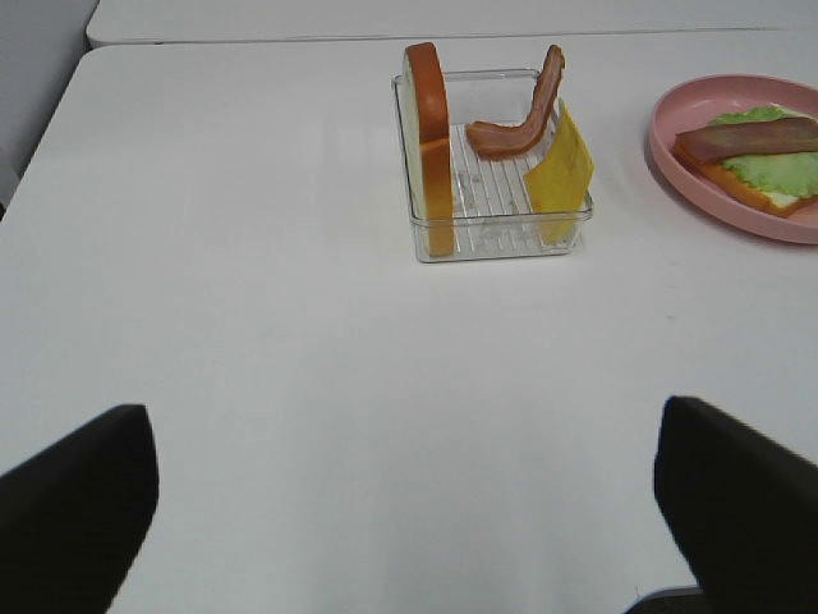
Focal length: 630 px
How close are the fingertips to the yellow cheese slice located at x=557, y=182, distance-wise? It's 16.3 in.
